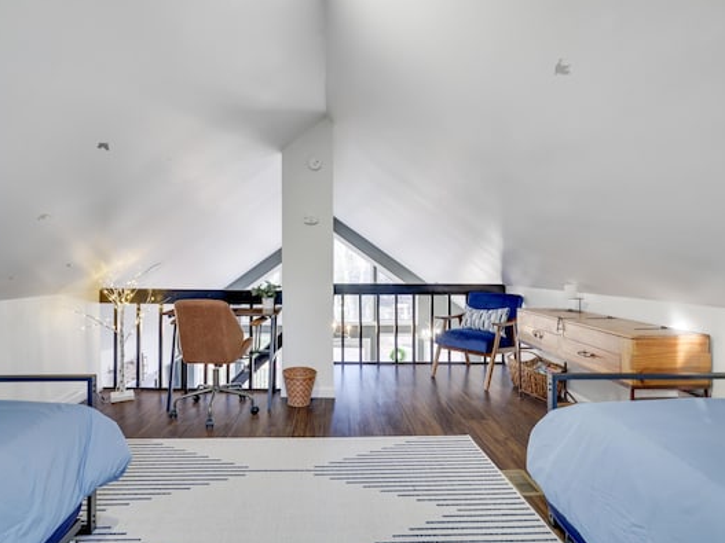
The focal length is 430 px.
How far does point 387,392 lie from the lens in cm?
390

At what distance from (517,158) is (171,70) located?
79.5 inches

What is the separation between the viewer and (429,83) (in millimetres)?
2522

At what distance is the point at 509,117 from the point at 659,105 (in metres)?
0.81

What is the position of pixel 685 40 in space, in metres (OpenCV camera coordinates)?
(1.00, -0.72, 1.40)

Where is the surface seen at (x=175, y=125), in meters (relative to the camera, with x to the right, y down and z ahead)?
(-1.17, -0.91, 2.61)

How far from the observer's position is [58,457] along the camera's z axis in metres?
1.31

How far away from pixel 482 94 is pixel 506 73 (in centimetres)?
27

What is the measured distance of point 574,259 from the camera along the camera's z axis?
11.4ft

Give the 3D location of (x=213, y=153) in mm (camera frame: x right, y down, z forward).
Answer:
(-1190, -943, 3339)

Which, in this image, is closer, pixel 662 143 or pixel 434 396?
pixel 662 143

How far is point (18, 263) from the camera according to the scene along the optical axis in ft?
8.68

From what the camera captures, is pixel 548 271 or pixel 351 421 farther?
pixel 548 271

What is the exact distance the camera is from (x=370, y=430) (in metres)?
2.94

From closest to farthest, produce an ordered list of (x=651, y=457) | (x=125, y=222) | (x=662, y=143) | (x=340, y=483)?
(x=651, y=457)
(x=662, y=143)
(x=340, y=483)
(x=125, y=222)

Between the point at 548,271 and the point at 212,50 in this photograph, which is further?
the point at 548,271

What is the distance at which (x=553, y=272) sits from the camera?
4.10 meters

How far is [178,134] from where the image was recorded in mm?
2709

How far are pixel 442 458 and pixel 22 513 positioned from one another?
79.3 inches

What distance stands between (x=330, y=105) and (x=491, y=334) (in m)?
2.60

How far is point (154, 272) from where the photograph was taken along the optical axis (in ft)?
17.3

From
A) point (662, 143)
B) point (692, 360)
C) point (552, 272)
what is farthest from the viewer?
point (552, 272)

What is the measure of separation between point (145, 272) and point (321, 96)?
2.76 metres
